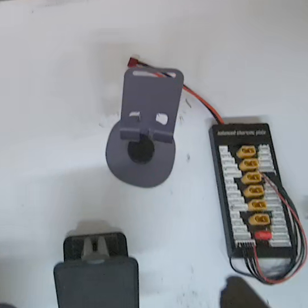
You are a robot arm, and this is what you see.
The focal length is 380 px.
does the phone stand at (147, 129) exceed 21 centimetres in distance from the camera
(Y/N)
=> Y
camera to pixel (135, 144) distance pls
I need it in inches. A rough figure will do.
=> approximately 19 inches
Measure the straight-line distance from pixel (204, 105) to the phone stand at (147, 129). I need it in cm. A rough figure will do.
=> approximately 11 centimetres
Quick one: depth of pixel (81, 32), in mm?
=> approximately 512 millimetres
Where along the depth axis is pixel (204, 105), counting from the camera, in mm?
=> approximately 505 millimetres
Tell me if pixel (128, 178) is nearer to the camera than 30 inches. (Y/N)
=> Y
